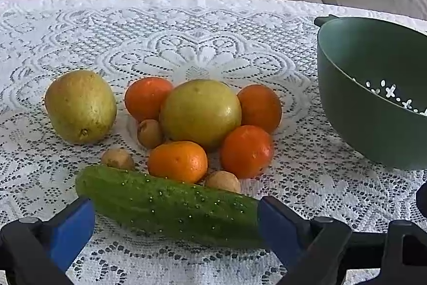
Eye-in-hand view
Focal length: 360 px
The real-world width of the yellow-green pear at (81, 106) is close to 2 in.
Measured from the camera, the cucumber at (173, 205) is 9 in away.
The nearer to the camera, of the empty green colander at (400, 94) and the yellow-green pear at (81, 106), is the yellow-green pear.
